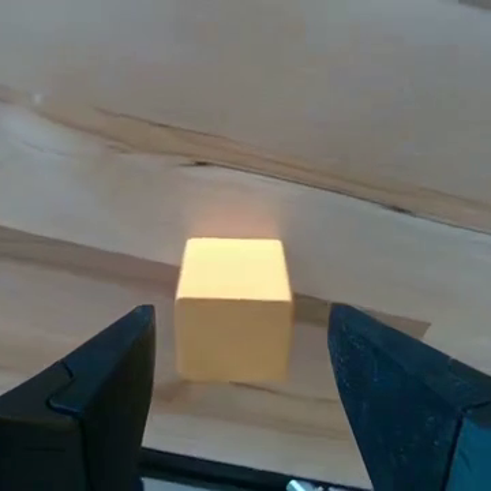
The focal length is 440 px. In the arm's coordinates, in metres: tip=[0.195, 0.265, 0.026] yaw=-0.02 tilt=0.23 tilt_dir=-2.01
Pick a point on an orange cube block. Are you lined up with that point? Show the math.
Orange cube block: pixel (232, 308)
Where the gripper would land: (248, 317)
Offset right in the image: about -0.004 m
Offset up in the image: about 0.002 m
Image right, in the arm's axes = (cos(yaw), sin(yaw)) = (cos(-0.02), sin(-0.02)) = (1.000, -0.020)
Image up, in the arm's axes = (-sin(yaw), cos(yaw)) = (0.020, 1.000)
Move = offset right * image right + offset up * image up = -0.004 * (1.000, -0.020) + 0.002 * (0.020, 1.000) = (-0.004, 0.002) m
Target = tip + move = (0.195, 0.265) + (-0.004, 0.002) = (0.191, 0.267) m
Length of the move = sqrt((-0.004)^2 + 0.002^2) = 0.004 m
Lined up (within 0.02 m)? 0.004 < 0.02, so yes
